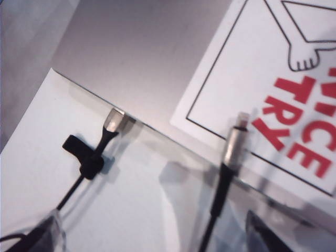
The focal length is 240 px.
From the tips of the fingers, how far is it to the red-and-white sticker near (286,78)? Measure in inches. 3.5 inches
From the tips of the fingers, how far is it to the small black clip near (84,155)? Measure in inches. 4.2 inches
